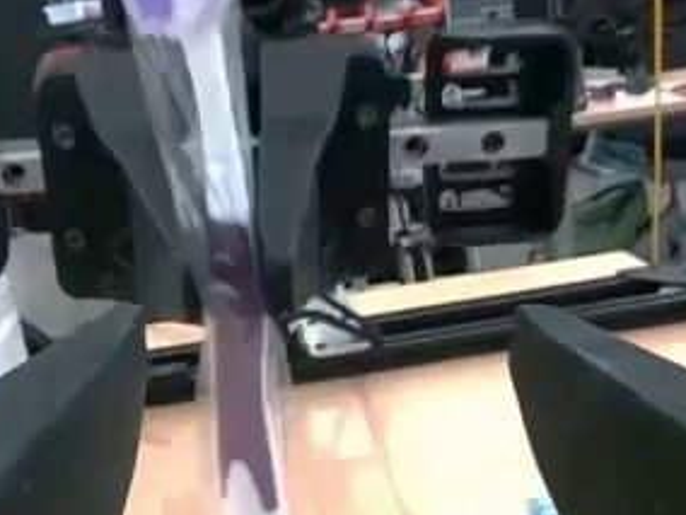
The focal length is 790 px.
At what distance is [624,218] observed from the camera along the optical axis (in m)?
2.89

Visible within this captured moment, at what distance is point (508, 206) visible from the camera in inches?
8.63

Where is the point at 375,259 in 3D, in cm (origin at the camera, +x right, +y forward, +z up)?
(0.7, 19.8, 0.0)

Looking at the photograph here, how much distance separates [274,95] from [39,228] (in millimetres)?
75

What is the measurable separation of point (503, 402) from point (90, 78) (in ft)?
1.52

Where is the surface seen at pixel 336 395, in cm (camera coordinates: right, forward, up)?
(-0.7, 60.6, -10.3)

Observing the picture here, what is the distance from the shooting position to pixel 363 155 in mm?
188

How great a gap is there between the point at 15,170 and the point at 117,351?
119 mm

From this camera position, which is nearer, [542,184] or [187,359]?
[542,184]

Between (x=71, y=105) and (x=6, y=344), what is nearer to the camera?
(x=71, y=105)

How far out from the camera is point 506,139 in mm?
205

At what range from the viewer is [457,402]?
0.58 metres

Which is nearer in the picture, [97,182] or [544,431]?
[544,431]

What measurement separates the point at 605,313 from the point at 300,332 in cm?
24.5

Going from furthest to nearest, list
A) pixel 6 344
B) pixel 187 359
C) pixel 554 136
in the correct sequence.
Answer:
pixel 187 359, pixel 6 344, pixel 554 136

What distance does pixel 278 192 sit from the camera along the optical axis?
0.14 m

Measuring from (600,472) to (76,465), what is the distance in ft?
0.18

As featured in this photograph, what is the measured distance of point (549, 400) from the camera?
0.10 m

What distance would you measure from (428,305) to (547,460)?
0.61 m

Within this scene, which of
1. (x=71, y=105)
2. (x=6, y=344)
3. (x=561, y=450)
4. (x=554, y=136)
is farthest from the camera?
(x=6, y=344)

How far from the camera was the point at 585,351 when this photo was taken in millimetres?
92

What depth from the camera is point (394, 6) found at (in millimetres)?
2117

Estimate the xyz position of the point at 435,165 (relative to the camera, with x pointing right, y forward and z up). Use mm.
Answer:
(24, 214, 25)
